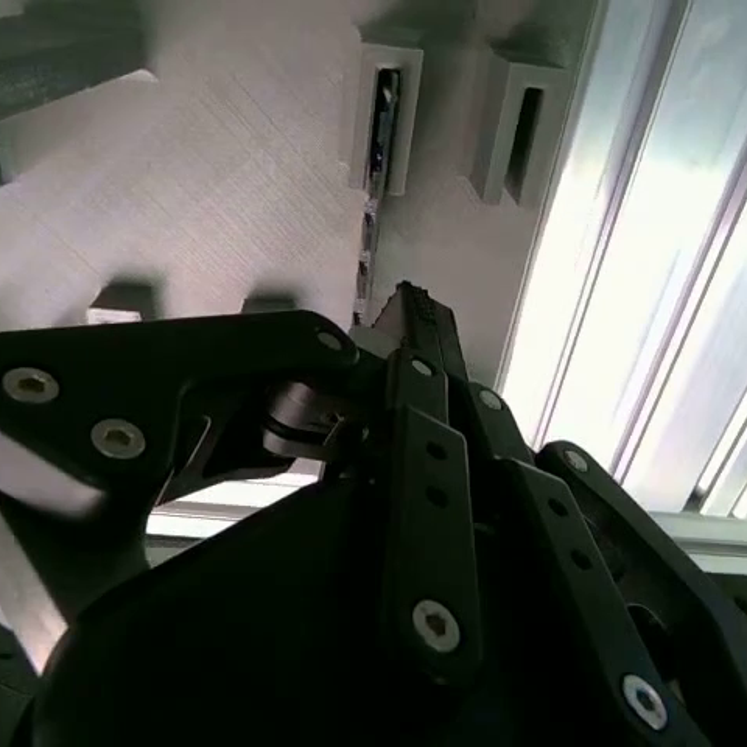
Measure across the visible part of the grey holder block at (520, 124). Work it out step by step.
Actual span ~ 3.4 cm
Opposite edges: (511, 192), (530, 61)
Span in the image = sqrt((530 - 511)**2 + (192 - 61)**2) = 132 px
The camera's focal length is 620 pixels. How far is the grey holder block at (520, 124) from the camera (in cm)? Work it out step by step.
Depth = focal length * actual span / span in the image = 620 * 3.4 / 132 = 16.0 cm
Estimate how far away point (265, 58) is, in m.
0.16
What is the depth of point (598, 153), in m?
0.18
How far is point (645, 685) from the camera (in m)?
0.07
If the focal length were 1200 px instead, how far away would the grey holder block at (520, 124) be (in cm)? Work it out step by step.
Depth = focal length * actual span / span in the image = 1200 * 3.4 / 132 = 30.9 cm
